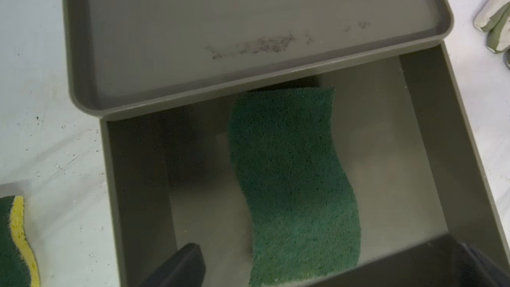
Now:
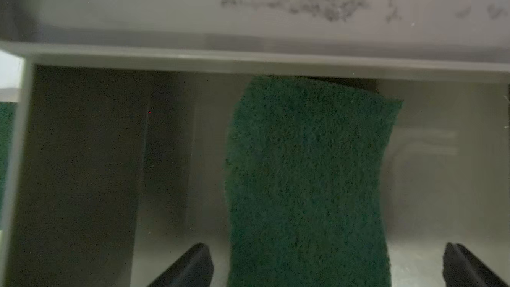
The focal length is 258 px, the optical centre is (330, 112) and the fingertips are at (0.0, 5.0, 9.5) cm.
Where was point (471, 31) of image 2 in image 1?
[353, 37]
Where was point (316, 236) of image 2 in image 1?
[302, 185]
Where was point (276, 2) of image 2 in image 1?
[244, 50]
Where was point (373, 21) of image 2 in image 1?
[300, 46]
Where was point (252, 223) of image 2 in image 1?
[260, 190]
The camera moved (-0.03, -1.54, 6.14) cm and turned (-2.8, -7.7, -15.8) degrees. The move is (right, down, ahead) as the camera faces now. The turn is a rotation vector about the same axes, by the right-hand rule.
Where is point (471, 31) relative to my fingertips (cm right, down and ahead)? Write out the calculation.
Match in image 1: (353, 37)
Lens distortion: small
Without the rotation = (353, 37) rotated by (2.8, 7.7, 15.8) degrees = (411, 35)
Disparity in x = 411 − 471 = -60 px
Pixels from centre = 411 − 330 = 81 px
Depth = (focal length × move right − pixels from centre × move ahead) ÷ disparity = (258 × (-0.03) − 81 × 6.14) ÷ (-60) = (-7.74 − 497.34) ÷ (-60) = -505.08 ÷ (-60) = 8.4 cm
Right of the camera = (x − centre x) × depth ÷ focal length = (471 − 330) × 8.4 ÷ 258 = 4.6 cm
Down from the camera = (y − centre y) × depth ÷ focal length = (31 − 112) × 8.4 ÷ 258 = -2.6 cm
From the fingertips = (right, down, depth) − fingertips = (4.6, -2.6, 8.4) − (0.0, 5.0, 9.5) = (4.6, -7.6, -1.1) cm
Between the fingers? no
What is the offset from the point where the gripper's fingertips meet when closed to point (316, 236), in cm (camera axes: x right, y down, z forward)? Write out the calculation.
Match in image 1: (302, 185)
Lens distortion: small
Without the rotation = (302, 185) rotated by (2.8, 7.7, 15.8) degrees = (320, 166)
Disparity in y = 166 − 236 = -70 px
Pixels from centre = 166 − 112 = 54 px
Depth = (focal length × move down − pixels from centre × move ahead) ÷ disparity = (258 × (-1.54) − 54 × 6.14) ÷ (-70) = (-397.32 − 331.56) ÷ (-70) = -728.88 ÷ (-70) = 10.4 cm
Right of the camera ≈ -0.6 cm
Down from the camera ≈ 4.7 cm
From the fingertips = (right, down, depth) − fingertips = (-0.6, 4.7, 10.4) − (0.0, 5.0, 9.5) = (-0.6, -0.3, 0.9) cm
Between the fingers? maybe
